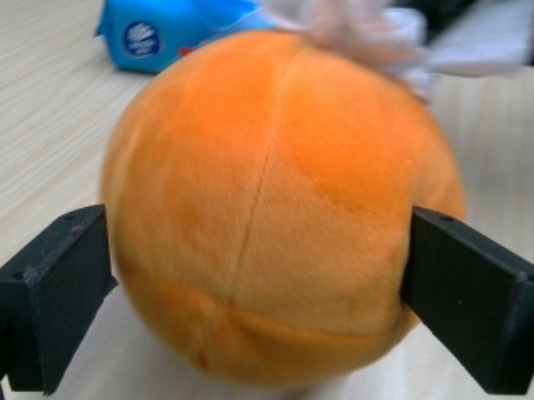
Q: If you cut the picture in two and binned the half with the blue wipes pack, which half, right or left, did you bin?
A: Left.
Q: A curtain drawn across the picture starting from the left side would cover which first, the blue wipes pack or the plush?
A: The blue wipes pack.
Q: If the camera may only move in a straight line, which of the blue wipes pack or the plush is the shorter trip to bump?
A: The plush.
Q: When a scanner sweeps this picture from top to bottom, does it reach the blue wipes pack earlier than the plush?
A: Yes.
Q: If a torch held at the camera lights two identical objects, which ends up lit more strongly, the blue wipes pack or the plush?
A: The plush.
